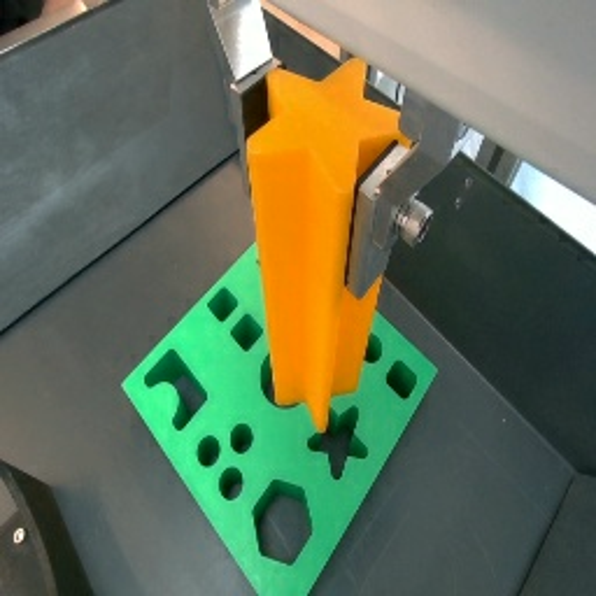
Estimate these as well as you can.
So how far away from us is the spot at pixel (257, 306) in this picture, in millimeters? It's 403 millimeters away.
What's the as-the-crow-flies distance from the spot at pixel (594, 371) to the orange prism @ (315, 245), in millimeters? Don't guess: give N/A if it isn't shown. Straight line: 335 millimeters.
